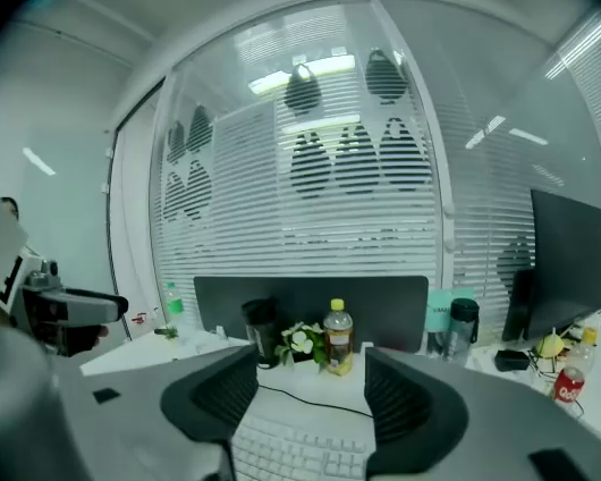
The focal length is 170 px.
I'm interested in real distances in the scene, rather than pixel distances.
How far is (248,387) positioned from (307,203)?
0.517m

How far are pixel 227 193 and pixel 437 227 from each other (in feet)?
2.390

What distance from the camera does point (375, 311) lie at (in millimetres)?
402

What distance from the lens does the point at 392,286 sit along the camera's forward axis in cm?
38.8

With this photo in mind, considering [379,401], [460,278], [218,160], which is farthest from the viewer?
[218,160]

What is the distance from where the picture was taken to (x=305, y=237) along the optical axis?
542 mm

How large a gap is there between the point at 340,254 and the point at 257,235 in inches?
11.56

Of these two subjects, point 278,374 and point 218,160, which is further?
point 218,160

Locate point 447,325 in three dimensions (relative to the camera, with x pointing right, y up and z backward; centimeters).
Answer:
(39.2, -21.6, -32.8)

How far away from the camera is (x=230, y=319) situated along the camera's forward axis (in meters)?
0.553

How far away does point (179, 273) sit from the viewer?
72.8 centimetres

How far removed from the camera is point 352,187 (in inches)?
19.60

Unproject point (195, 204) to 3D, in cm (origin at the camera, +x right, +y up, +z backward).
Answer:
(-46.9, 16.7, -71.1)

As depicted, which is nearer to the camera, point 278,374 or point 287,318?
point 278,374

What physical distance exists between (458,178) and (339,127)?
0.398m

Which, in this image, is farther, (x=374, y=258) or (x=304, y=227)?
(x=304, y=227)

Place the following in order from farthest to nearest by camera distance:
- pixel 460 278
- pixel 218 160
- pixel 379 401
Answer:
1. pixel 218 160
2. pixel 460 278
3. pixel 379 401

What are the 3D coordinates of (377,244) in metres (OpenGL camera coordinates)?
(0.220, -0.008, -0.465)

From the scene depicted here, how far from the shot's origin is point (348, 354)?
353 mm

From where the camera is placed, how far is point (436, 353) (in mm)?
325

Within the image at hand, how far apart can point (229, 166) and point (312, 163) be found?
342 millimetres

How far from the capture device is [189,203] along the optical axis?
0.724 m

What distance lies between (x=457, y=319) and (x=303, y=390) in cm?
40.4
